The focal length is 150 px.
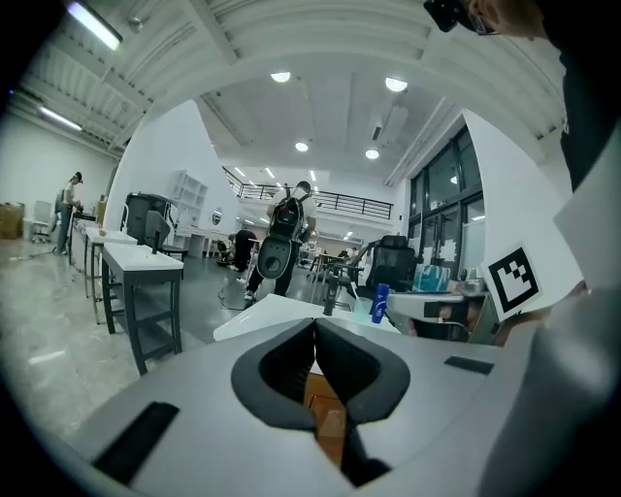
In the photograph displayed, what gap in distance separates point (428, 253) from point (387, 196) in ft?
11.23

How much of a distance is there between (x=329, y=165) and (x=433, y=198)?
444.4 cm

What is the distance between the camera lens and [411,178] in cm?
473.7

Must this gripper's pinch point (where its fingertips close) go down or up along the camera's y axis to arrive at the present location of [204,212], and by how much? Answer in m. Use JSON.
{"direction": "up", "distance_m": 0.971}

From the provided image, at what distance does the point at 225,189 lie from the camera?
3.94 metres

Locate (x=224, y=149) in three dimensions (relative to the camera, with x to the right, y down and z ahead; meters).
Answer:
(-4.338, -4.840, 5.848)

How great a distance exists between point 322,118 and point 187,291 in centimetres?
590.6

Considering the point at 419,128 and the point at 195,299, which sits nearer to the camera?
the point at 195,299

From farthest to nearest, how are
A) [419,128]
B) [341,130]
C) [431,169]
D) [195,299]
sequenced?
[341,130] > [431,169] > [419,128] > [195,299]

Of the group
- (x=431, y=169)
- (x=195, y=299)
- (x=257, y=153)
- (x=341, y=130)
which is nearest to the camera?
(x=195, y=299)

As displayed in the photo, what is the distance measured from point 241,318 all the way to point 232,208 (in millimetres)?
5071

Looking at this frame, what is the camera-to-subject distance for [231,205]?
4.46 metres

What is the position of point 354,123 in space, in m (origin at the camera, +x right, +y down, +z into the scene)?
(1.437, -4.172, 3.970)

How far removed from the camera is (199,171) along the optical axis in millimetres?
2735

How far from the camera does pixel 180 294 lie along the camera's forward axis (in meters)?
1.22

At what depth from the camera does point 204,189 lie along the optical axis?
3.07m

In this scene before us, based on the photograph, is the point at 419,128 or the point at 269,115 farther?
the point at 269,115

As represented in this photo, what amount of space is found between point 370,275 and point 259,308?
58.95 inches

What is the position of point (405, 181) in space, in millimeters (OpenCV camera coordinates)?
(3656, -2606, 4904)

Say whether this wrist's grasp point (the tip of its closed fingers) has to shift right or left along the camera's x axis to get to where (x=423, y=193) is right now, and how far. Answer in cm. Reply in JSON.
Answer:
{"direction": "right", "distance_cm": 364.7}

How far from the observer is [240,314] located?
0.44 m

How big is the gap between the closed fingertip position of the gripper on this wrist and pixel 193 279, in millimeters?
2408

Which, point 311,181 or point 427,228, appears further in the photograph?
point 311,181

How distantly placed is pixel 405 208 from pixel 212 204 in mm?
6401

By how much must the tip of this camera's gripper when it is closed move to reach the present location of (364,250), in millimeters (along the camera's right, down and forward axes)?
(640, -7, 1644)

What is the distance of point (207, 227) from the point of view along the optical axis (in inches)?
137.70

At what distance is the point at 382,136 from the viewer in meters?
3.92
